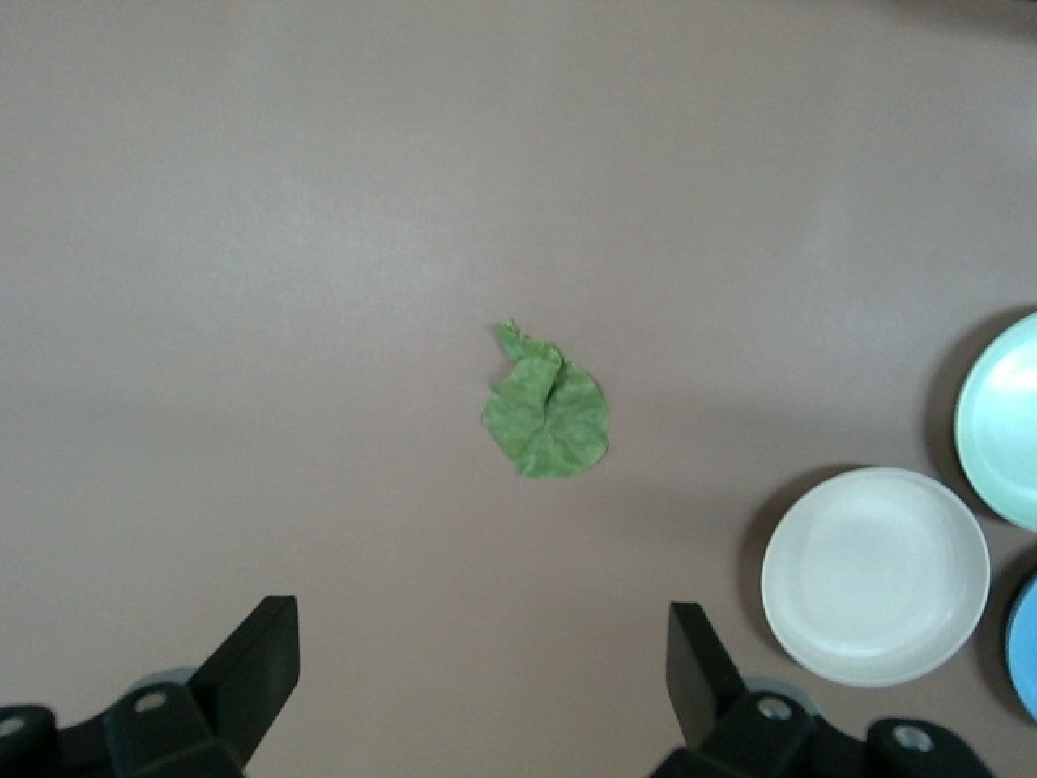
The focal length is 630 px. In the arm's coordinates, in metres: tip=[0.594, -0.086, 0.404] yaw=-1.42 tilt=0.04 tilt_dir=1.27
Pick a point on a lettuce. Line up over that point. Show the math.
Lettuce: at (546, 422)
Going straight down, the gripper lands at: (529, 433)
Offset right in the picture ≈ 0.016 m
Offset up in the picture ≈ 0.010 m
Picture right, in the arm's axes = (cos(yaw), sin(yaw)) = (cos(-1.42), sin(-1.42)) = (0.150, -0.989)
Picture up, in the arm's axes = (-sin(yaw), cos(yaw)) = (0.989, 0.150)
Move = offset right × picture right + offset up × picture up = 0.016 × (0.150, -0.989) + 0.010 × (0.989, 0.150) = (0.012, -0.014) m
Target = tip + move = (0.594, -0.086) + (0.012, -0.014) = (0.606, -0.100) m
Distance to move = √(0.012² + (-0.014)²) = 0.018 m
Lined up to begin with (within 0.02 m)? 0.018 < 0.02, so yes
